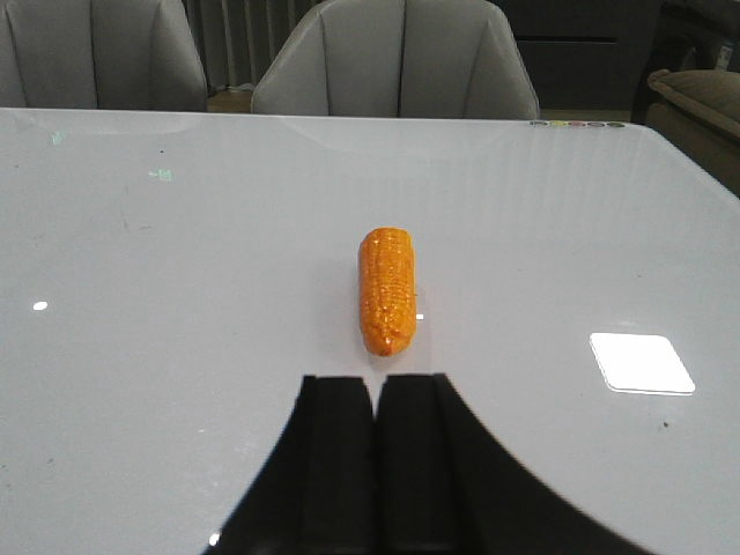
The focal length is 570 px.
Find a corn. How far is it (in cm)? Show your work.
Pixel: (387, 289)
Opposite edges: (359, 292), (416, 290)
Size in the image = sqrt((416 - 359)**2 + (292 - 290)**2) = 57 px
True size ~ 4.0 cm
Distance = focal length * true size / size in the image = 570 * 4.0 / 57 = 40.0 cm
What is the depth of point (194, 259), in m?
0.497
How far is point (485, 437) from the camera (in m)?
0.089
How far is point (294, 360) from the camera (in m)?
0.385
